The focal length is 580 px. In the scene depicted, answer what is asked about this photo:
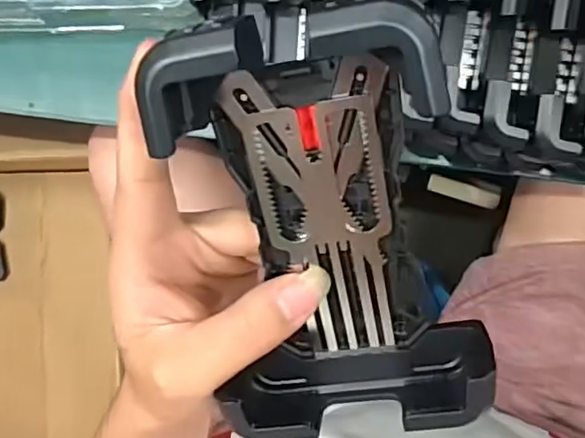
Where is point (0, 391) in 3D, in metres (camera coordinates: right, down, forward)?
(-0.439, 0.261, 0.910)

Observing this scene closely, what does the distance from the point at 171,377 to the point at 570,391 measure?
1.338ft

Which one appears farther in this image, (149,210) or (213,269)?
(213,269)

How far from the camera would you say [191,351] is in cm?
20.4

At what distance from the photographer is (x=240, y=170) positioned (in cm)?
19.7

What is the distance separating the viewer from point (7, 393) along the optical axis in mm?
921

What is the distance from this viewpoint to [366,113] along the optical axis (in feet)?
0.596

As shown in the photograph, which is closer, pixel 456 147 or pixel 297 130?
pixel 297 130

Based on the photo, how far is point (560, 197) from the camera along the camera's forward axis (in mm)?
470

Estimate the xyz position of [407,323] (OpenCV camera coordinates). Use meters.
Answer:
(0.044, 0.039, 0.215)

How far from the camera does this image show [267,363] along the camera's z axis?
0.746 feet

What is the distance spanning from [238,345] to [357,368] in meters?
0.051

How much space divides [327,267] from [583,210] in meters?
0.345

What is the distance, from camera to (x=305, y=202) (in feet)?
0.652

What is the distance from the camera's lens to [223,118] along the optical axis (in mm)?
190

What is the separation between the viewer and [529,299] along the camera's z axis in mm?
491

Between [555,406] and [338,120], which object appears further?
[555,406]

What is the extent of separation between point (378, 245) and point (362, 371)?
5.5 centimetres

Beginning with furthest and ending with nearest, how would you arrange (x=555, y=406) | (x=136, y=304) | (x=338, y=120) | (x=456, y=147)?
(x=555, y=406) > (x=456, y=147) > (x=136, y=304) > (x=338, y=120)

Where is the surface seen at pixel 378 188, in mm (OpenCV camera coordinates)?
(29, -10, 191)

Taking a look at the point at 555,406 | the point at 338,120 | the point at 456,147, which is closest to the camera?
the point at 338,120

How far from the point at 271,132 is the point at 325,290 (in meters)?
0.061
